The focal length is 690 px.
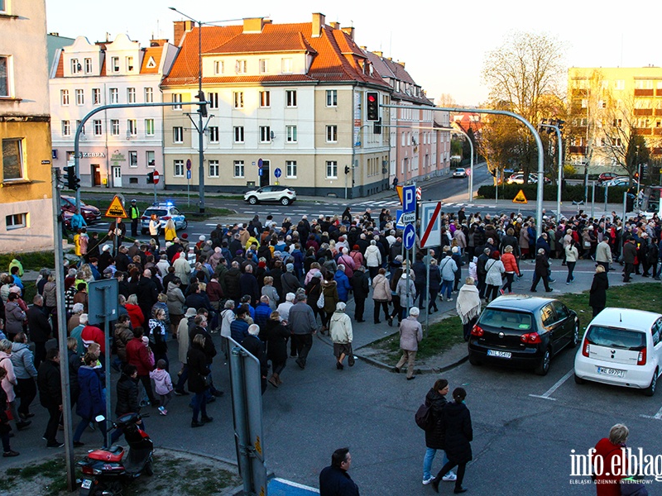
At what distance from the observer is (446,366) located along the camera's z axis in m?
13.5

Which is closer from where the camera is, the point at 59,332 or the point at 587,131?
the point at 59,332

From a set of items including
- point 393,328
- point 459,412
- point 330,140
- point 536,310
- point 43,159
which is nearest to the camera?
point 459,412

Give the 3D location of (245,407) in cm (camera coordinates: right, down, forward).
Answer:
(-65, 122, 524)

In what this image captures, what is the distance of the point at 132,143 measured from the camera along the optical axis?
60.5 meters

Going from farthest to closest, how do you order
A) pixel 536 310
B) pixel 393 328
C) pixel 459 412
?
pixel 393 328 → pixel 536 310 → pixel 459 412

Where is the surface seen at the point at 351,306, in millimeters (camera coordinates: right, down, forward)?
(575, 1657, 19518)

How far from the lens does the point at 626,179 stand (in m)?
68.2

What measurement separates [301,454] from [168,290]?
629 cm

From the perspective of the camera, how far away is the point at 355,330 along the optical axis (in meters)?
16.7

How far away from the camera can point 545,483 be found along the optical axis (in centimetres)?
874

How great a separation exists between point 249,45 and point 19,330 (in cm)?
4714

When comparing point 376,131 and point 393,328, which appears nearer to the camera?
point 393,328

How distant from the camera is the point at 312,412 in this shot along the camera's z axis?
11.3 metres

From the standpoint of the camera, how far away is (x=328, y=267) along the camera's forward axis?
62.2ft

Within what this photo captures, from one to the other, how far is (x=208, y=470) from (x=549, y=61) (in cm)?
5588

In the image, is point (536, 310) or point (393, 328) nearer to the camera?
point (536, 310)

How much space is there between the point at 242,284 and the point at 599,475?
10.3 m

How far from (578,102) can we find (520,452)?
57927 millimetres

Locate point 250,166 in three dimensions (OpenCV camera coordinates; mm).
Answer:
(-6777, -6845, 57663)

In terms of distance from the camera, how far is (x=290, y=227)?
84.4 feet

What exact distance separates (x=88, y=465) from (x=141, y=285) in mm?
7253

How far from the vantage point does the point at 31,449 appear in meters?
9.95
